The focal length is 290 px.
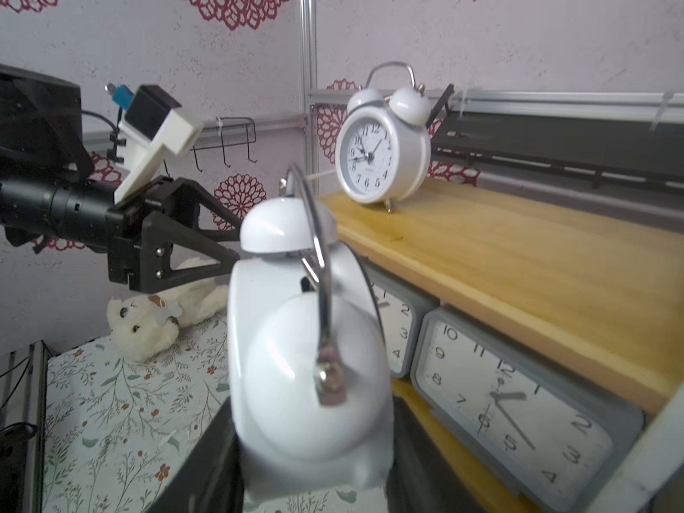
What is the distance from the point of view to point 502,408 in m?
0.257

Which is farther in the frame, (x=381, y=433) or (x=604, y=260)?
(x=604, y=260)

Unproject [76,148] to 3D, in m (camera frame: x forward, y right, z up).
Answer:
(0.214, -0.219, 0.083)

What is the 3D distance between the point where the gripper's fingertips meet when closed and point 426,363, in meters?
0.241

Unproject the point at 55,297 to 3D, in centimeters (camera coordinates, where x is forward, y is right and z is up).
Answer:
(55.8, -61.5, -8.3)

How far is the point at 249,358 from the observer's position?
73 millimetres

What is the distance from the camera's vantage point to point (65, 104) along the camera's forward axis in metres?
0.202

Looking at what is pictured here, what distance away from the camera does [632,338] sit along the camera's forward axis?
0.159m

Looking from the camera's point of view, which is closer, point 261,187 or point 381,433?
point 381,433

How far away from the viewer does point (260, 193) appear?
32.30 inches

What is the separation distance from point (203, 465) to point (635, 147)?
518mm

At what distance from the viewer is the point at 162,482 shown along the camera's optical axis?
377 mm

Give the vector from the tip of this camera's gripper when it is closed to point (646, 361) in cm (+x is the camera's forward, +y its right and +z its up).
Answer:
(5.0, 14.6, 0.4)

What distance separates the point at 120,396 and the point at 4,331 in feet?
1.013

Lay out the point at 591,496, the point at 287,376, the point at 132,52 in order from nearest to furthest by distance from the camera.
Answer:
the point at 287,376 → the point at 591,496 → the point at 132,52

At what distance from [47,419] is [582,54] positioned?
96.4 centimetres

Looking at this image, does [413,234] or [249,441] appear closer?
[249,441]

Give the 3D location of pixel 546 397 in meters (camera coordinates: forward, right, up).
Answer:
(0.228, 0.148, -0.096)

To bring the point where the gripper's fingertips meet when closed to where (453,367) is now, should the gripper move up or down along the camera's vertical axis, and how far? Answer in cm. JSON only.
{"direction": "down", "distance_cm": 5.0}

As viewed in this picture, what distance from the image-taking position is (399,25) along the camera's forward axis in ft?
1.915

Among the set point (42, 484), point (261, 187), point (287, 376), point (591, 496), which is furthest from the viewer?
point (261, 187)

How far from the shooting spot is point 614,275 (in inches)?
8.31

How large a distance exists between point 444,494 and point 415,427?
1.9cm

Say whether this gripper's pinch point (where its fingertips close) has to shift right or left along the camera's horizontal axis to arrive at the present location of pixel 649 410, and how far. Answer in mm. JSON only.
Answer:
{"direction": "right", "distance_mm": 135}

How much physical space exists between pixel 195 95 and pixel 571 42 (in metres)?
0.683

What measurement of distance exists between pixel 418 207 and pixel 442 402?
0.608 feet

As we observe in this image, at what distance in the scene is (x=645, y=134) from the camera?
1.237 ft
